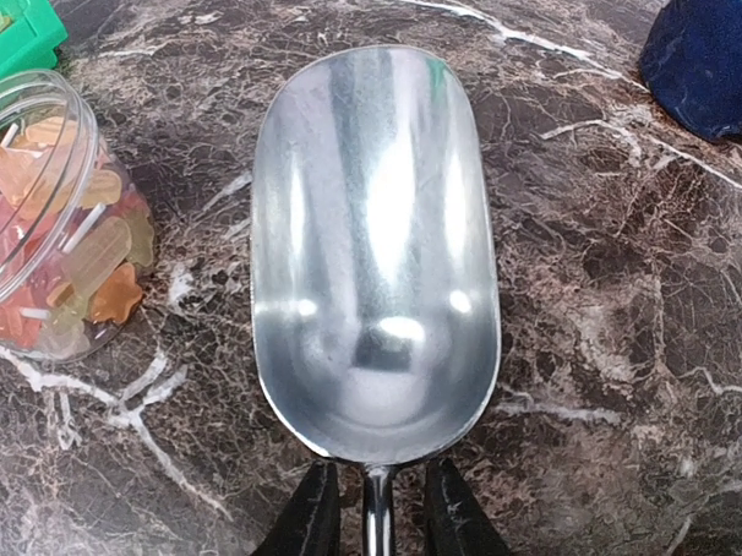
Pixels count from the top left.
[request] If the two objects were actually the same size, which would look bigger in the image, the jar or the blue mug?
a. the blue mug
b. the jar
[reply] b. the jar
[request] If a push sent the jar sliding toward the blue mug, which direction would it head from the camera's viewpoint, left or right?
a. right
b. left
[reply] a. right
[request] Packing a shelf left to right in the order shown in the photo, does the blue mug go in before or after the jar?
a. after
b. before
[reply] a. after
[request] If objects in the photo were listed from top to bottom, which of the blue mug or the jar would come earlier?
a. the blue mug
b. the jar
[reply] a. the blue mug
